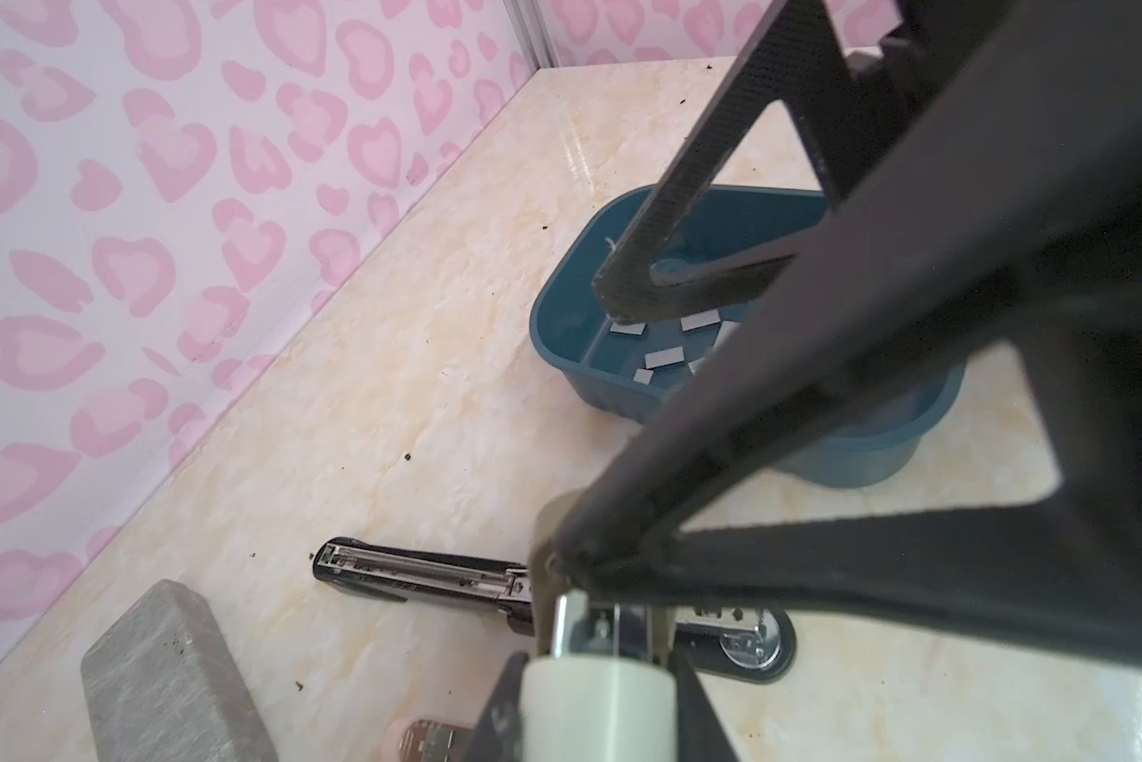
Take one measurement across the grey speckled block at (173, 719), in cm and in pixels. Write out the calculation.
Physical span ≈ 8.9 cm
Endpoints: (94, 736), (252, 703)
Span in the image = sqrt((252 - 94)^2 + (736 - 703)^2) = 161 px
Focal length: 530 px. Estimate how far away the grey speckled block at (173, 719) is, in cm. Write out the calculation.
Depth = focal length * physical span / span in the image = 530 * 8.9 / 161 = 29.3 cm
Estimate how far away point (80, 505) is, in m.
0.47
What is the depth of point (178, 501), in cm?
46.1
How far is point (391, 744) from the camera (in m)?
0.29
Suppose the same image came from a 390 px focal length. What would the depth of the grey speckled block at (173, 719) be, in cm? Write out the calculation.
Depth = focal length * physical span / span in the image = 390 * 8.9 / 161 = 21.6 cm
